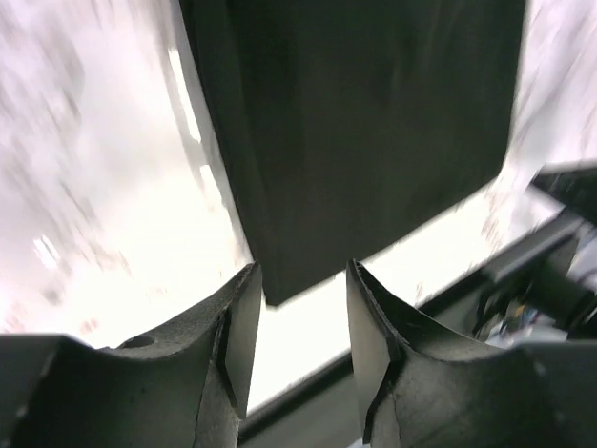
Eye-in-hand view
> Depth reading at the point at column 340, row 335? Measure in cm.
30.9
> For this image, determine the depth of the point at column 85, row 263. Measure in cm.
17.4
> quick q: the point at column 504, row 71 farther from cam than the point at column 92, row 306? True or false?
True
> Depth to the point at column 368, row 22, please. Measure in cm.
19.2
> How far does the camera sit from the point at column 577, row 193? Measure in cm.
25.9
